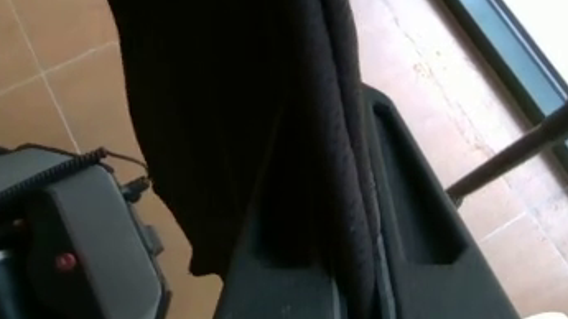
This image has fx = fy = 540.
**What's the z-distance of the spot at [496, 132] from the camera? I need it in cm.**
118 cm

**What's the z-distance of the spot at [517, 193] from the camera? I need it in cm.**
118 cm

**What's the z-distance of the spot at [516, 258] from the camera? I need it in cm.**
115 cm

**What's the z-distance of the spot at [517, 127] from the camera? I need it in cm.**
119 cm

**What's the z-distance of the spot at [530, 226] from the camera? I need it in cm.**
117 cm

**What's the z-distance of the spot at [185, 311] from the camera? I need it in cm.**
112 cm

